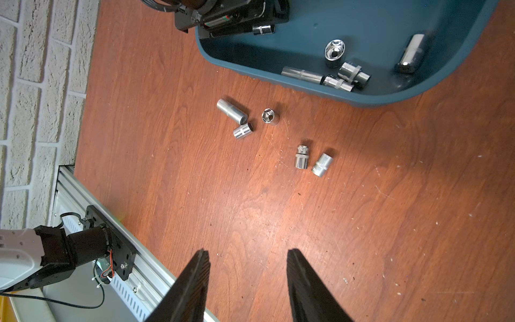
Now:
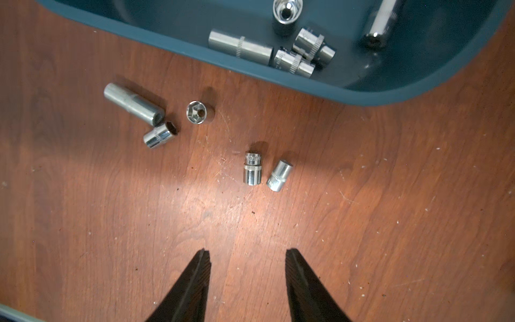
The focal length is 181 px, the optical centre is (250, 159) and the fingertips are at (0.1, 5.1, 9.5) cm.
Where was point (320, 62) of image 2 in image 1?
[359, 84]
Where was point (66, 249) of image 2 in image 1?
[173, 202]
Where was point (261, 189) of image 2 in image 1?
[307, 176]
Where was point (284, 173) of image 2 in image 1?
[326, 161]
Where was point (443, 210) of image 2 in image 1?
[492, 218]
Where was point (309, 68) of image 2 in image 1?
[348, 87]
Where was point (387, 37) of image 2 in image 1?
[415, 65]
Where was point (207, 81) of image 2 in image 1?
[277, 98]
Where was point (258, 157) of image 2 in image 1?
[307, 148]
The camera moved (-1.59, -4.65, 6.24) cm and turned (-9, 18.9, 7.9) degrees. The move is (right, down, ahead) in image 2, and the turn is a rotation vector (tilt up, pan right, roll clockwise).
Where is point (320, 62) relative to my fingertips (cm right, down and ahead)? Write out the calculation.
In image 1: (359, 84)
Lens distortion: small
With the camera's turn undone = (359, 84) rotated by (9, -18.9, -7.9) degrees = (282, 50)
Parallax in x = 282 - 320 = -38 px
Pixels from centre = 282 - 250 = 32 px
Depth = (focal length × move right - pixels from centre × move ahead) / parallax = (181 × (-1.59) - 32 × 6.24) / (-38) = (-287.79 - 199.68) / (-38) = -487.47 / (-38) = 12.8 cm
Right of the camera ≈ 5.0 cm
Down from the camera ≈ -6.4 cm
From the fingertips = (right, down, depth) - fingertips = (5.0, -6.4, 12.8) - (0.1, 5.1, 9.5) = (4.9, -11.5, 3.3) cm
Between the fingers? no
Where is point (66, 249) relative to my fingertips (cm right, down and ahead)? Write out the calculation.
In image 1: (173, 202)
Lens distortion: small
With the camera's turn undone = (173, 202) rotated by (9, -18.9, -7.9) degrees = (99, 195)
Parallax in y = 195 - 249 = -54 px
Pixels from centre = 195 - 159 = 36 px
Depth = (focal length × move down - pixels from centre × move ahead) / parallax = (181 × (-4.65) - 36 × 6.24) / (-54) = (-841.65 - 224.64) / (-54) = -1066.29 / (-54) = 19.7 cm
Right of the camera ≈ -20.2 cm
Down from the camera ≈ 9.3 cm
From the fingertips = (right, down, depth) - fingertips = (-20.2, 9.3, 19.7) - (0.1, 5.1, 9.5) = (-20.3, 4.2, 10.2) cm
Between the fingers? no
